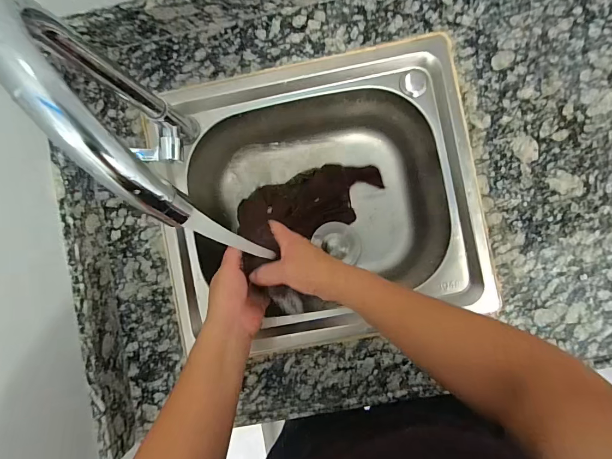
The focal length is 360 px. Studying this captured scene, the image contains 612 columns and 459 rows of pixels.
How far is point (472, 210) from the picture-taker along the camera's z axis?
1.528 feet

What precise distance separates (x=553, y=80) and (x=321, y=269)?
1.262 feet

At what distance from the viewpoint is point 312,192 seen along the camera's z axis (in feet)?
2.03

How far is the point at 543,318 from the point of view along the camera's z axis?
1.505ft

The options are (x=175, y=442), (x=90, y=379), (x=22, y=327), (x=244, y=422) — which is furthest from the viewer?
(x=22, y=327)

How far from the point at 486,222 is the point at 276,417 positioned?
373mm

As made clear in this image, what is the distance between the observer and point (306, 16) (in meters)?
0.48

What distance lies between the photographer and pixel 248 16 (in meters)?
0.48

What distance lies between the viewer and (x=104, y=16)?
0.44 meters

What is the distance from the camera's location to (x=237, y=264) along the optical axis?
1.368 feet

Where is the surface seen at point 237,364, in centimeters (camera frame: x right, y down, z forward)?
(-7.0, 13.8, 36.9)

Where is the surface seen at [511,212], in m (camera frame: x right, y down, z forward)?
(0.265, -0.022, 0.465)

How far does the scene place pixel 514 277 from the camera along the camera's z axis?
0.46 metres

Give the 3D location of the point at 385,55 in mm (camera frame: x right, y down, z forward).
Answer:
(106, -230, 477)

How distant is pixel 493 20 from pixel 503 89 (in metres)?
0.09

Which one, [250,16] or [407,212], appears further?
[407,212]

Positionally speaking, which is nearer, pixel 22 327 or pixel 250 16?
pixel 250 16

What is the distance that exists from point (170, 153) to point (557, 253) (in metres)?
0.50

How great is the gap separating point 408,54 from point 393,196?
0.723ft

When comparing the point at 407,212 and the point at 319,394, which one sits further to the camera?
the point at 407,212

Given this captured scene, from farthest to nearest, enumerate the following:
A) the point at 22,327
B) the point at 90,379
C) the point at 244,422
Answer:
the point at 22,327, the point at 244,422, the point at 90,379

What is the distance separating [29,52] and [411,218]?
20.59 inches

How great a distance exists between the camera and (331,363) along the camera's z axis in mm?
474
